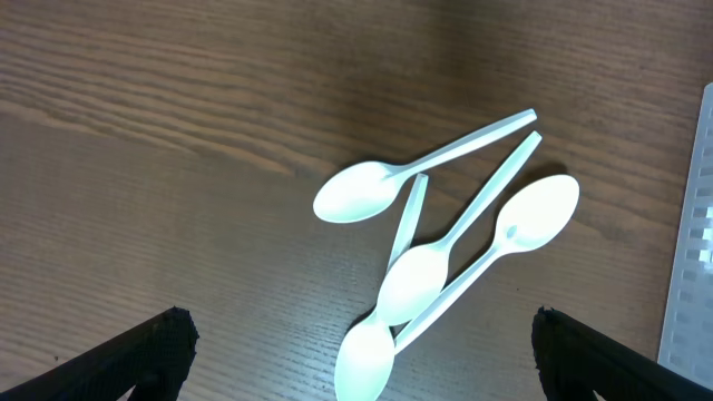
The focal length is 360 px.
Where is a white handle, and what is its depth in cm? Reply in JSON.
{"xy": [498, 129], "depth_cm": 25.4}
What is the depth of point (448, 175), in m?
0.255
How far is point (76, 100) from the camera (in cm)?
27.9
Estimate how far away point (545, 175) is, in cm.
25.1
